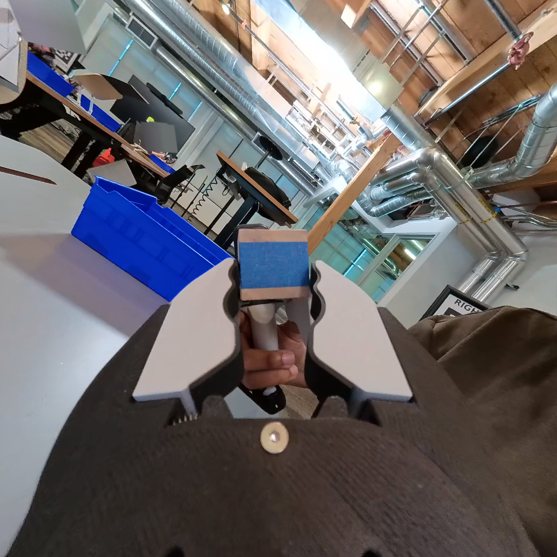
How far away does point x=473, y=386 sit from the point where this was shot? Answer: 30 centimetres
Need the farther of point x=549, y=196 and point x=269, y=276 from the camera. Answer: Point x=549, y=196
How far is point x=303, y=400 from me, looking through this camera? Answer: 190 centimetres
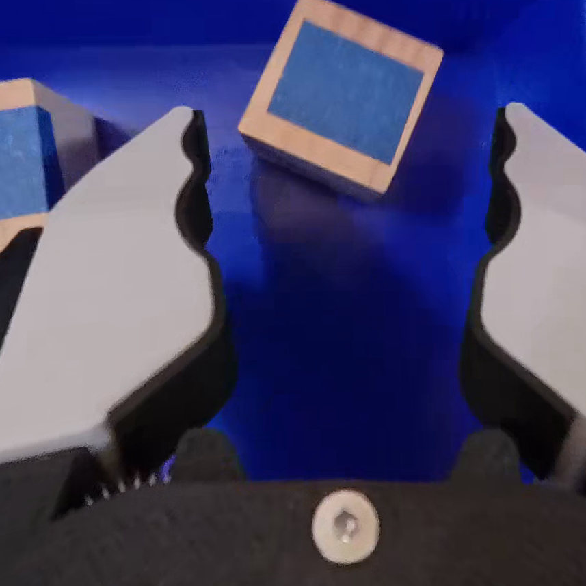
How far away does point x=538, y=195 sit from the point where this was shot? Answer: 9 centimetres
Need the farther of point x=302, y=83 and point x=400, y=349 from the camera. Answer: Point x=400, y=349
How far is point x=33, y=231 from me, looking through this camera? Answer: 10 centimetres
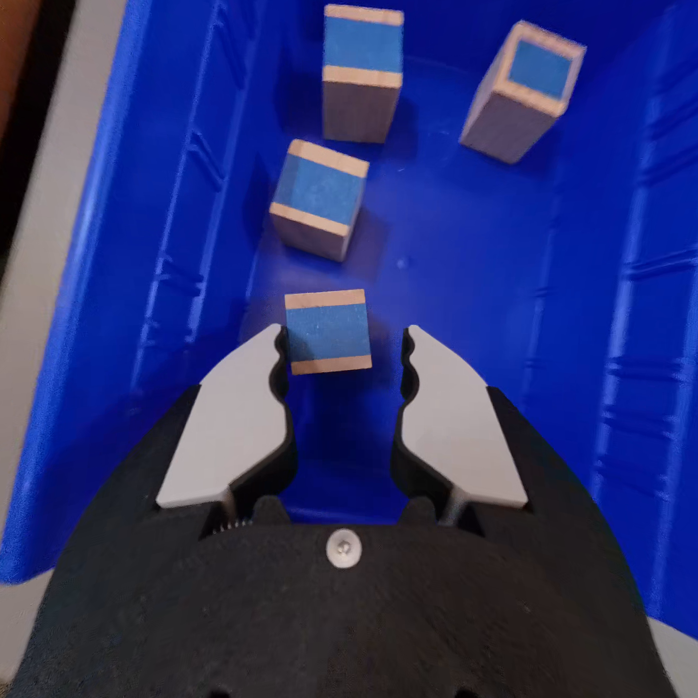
How far away does point x=609, y=396 sit from the point where this was shot? Answer: 14 centimetres
Need the farther of point x=619, y=491 and point x=497, y=513 from the camera. Answer: Point x=619, y=491
How far is point x=472, y=17 from me, looking through this camera? Answer: 16 centimetres
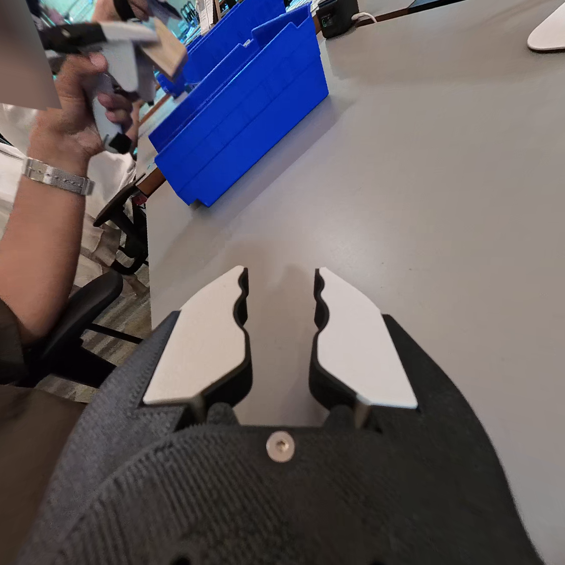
How far away does point x=344, y=3 sit from the point where this was shot? Answer: 45 centimetres
Need the farther of point x=382, y=35 and point x=53, y=400 from the camera. Answer: Point x=382, y=35
How far is point x=562, y=221 from me, looking through this camera? Answer: 14 centimetres
